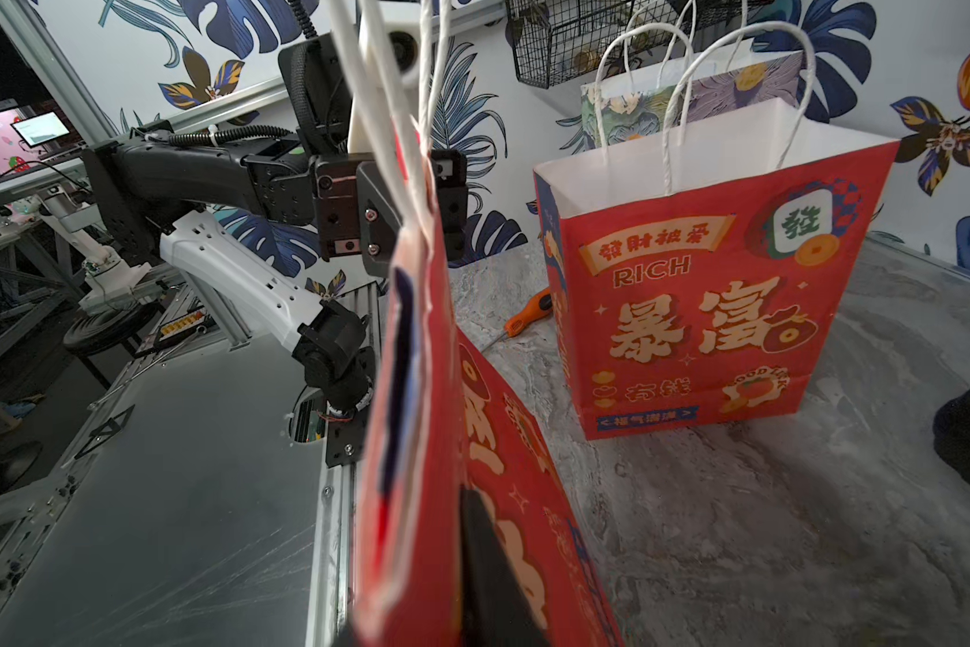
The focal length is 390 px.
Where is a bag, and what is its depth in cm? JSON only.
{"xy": [699, 277], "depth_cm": 31.1}
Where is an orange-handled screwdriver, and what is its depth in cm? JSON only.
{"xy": [537, 308], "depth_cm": 60.5}
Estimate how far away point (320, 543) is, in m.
0.43
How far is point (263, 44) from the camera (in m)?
0.60
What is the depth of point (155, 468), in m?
0.59
